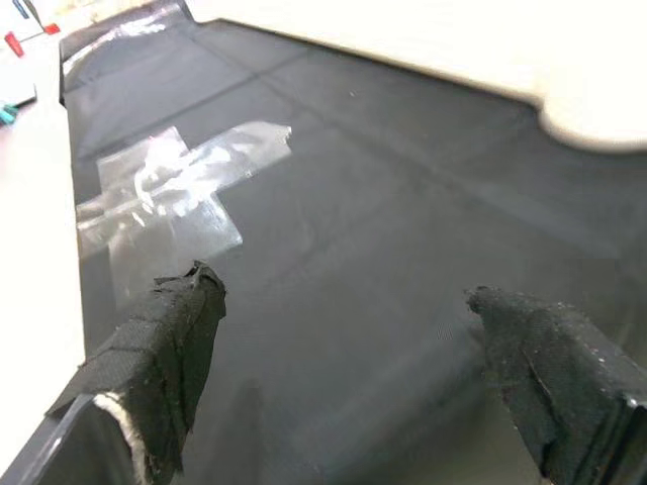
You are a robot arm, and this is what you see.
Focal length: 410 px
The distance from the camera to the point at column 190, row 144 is 28.6cm.
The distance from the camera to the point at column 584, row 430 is 6.4cm.
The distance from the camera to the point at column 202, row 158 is 26.7cm.
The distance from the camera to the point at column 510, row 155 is 19.4cm.
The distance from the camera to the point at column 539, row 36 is 20.0cm.
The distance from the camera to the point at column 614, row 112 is 17.9cm.
